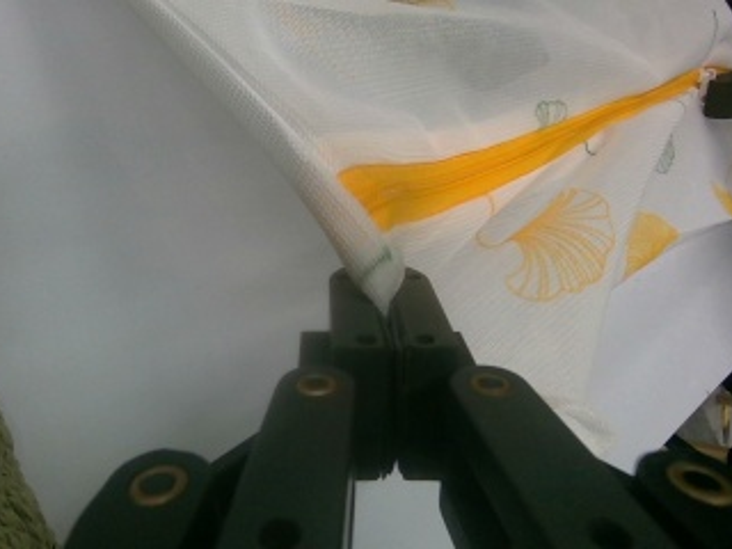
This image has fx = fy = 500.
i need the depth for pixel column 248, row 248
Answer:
17.8 centimeters
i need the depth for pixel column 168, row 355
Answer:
15.9 centimeters
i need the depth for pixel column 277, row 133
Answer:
12.1 centimeters
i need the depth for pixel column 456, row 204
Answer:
20.8 centimeters
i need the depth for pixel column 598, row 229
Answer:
24.7 centimeters
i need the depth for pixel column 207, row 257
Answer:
16.9 centimeters
